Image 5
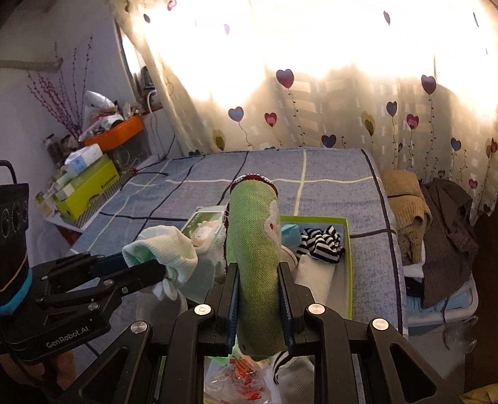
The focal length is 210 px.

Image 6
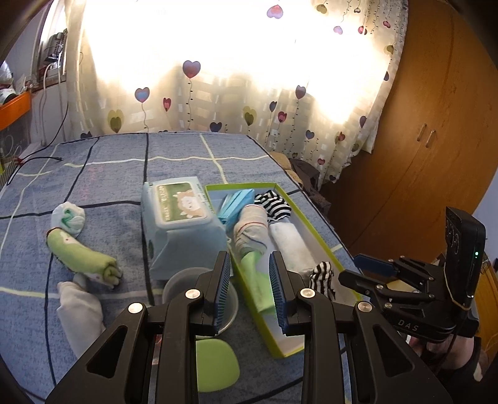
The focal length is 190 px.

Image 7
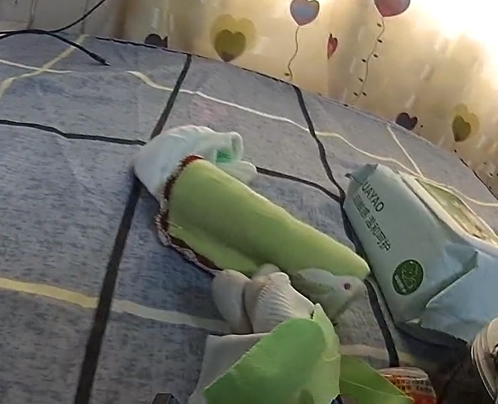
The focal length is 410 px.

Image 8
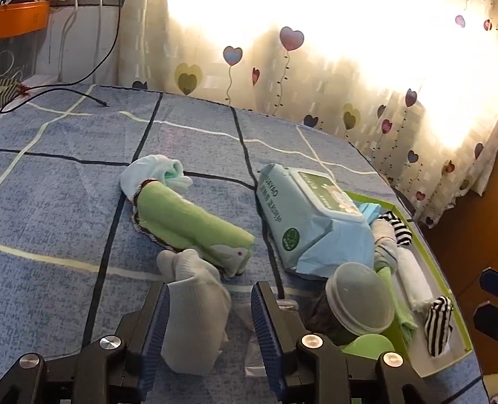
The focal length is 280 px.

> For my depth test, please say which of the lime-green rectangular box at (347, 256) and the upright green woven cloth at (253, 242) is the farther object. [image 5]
The lime-green rectangular box
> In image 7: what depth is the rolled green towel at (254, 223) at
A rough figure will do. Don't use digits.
Twenty centimetres
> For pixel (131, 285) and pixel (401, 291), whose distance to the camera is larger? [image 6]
Pixel (131, 285)
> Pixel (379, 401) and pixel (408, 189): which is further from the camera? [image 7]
Pixel (408, 189)
